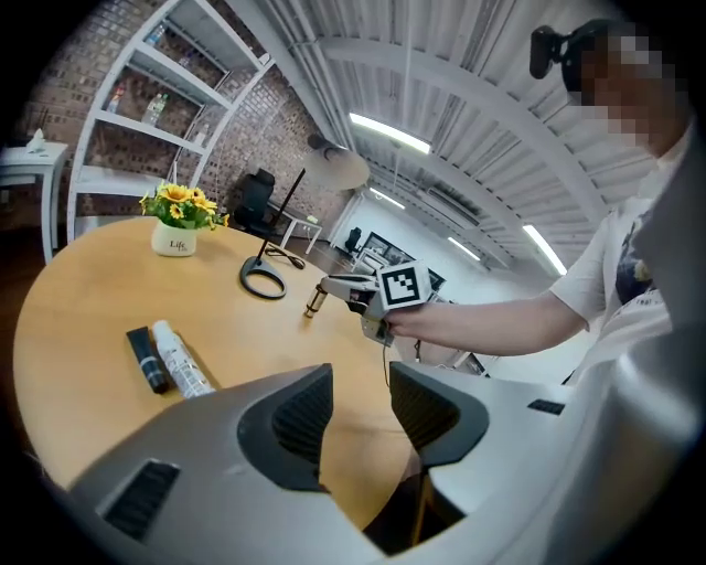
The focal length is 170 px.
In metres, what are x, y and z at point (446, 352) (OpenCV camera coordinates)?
(1.880, 1.594, 3.091)

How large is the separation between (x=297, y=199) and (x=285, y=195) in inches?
17.57

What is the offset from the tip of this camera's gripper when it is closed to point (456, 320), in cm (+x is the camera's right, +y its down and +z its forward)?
(15.1, 1.7, 13.0)

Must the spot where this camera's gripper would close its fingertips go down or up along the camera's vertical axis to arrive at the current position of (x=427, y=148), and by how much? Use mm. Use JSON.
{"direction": "up", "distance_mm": 1622}

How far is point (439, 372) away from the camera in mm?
72

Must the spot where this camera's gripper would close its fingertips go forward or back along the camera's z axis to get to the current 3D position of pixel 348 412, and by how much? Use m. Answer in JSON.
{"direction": "forward", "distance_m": 0.148}

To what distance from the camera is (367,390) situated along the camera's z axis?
33.2 centimetres

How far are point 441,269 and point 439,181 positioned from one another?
2774 millimetres

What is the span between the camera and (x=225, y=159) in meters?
1.495

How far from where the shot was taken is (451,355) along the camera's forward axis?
3.103 m

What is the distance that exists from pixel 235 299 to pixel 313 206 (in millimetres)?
4410

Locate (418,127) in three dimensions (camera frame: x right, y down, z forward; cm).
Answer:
(97.3, -235.9, 200.7)

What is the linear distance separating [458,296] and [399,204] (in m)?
3.527

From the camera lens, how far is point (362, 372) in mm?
378

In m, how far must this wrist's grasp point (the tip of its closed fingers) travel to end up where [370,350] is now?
0.408

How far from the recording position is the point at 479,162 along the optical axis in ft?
6.404

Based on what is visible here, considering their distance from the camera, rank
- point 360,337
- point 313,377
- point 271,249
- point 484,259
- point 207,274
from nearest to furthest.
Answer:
point 313,377, point 207,274, point 360,337, point 271,249, point 484,259

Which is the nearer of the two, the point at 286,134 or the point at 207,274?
the point at 207,274

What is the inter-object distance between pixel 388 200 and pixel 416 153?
244.2cm

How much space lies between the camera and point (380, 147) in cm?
320.8

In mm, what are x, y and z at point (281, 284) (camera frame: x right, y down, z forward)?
(-243, 23, 515)

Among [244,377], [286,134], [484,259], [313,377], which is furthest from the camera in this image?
[484,259]

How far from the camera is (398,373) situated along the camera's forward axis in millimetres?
86

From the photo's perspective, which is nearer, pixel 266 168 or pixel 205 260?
pixel 205 260

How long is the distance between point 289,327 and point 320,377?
0.341 metres

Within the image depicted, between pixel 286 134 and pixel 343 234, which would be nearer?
pixel 286 134

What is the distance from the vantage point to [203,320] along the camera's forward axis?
0.796 ft
